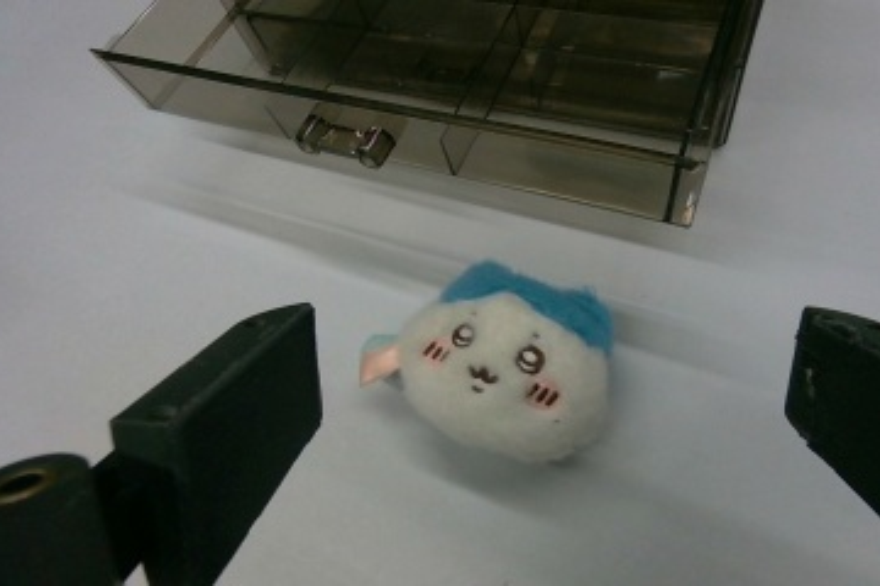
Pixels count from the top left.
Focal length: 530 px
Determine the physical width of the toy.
0.063m
